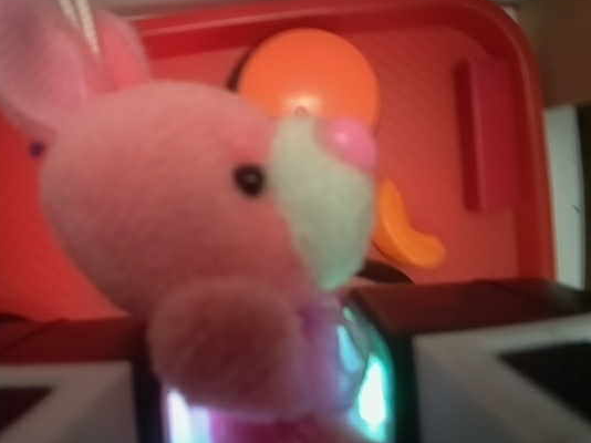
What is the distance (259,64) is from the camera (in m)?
0.183

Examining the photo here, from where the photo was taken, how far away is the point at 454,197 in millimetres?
246

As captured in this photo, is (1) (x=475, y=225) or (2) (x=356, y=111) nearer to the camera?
(2) (x=356, y=111)

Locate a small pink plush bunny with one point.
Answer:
[192, 227]

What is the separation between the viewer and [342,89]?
18.9 cm

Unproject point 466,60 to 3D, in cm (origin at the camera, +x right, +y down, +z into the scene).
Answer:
(10.8, -10.1, 22.7)

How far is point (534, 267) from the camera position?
0.242 meters

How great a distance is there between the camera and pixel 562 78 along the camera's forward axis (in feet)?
0.697

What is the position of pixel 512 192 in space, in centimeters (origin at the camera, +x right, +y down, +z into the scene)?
(14.3, -1.9, 24.0)

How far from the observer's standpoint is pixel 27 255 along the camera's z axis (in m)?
0.204

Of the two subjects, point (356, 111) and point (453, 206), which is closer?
point (356, 111)

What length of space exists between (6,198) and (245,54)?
16.7cm

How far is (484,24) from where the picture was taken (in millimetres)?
222

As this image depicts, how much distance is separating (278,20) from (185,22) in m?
0.051

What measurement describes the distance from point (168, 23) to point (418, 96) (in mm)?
159

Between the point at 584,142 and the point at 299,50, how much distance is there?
8.77 inches

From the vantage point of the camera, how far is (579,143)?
10.29 inches
